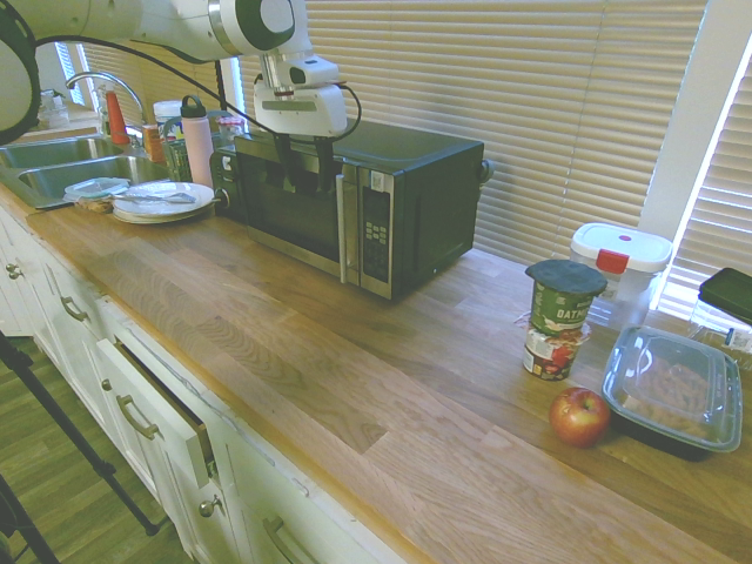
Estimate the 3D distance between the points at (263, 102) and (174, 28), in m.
0.191
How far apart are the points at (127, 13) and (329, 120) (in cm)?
30.8
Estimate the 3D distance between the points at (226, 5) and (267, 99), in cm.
20.6
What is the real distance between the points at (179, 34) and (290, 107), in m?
0.187
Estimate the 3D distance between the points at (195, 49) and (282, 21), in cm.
13.1
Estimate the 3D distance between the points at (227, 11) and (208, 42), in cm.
6.0
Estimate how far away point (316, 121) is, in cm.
73.2
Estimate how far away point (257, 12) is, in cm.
59.9
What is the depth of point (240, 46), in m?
0.625
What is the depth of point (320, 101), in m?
0.699
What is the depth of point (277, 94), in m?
0.746
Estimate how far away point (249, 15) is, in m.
0.596
